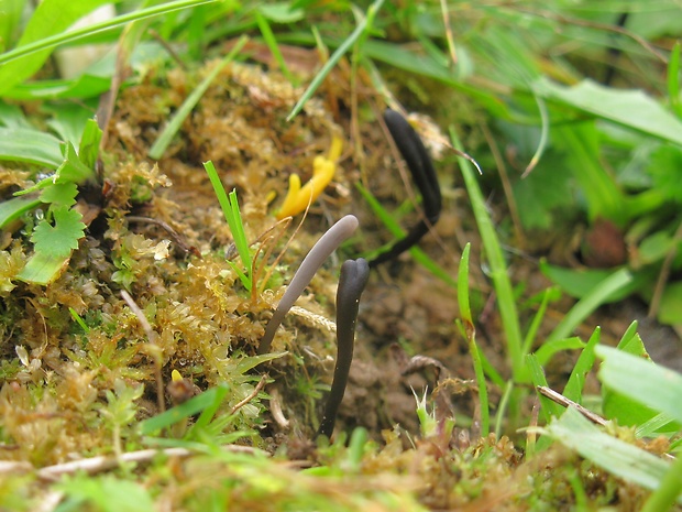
Quick question, how long is the yellow club fungus located at <312, 184>? Give it in cm. Roughly is fine.
3
I'm curious how long the green grass blade located at <494, 264> is. Give it in cm. Roughly is fine.
7
How far back from the lens is the yellow club fungus located at <312, 184>? Give it in cm. Roughly is fine.
26
Compare the twig located at <125, 458> with the curved fungal club located at <344, 335>: which one is closer to the camera?
twig
Next: overall length of the curved fungal club located at <344, 335>. Give it in cm. Roughly is fine.
4
Which has the larger depth value, the broad grass leaf located at <607, 450> or the green grass blade located at <494, 264>?
green grass blade
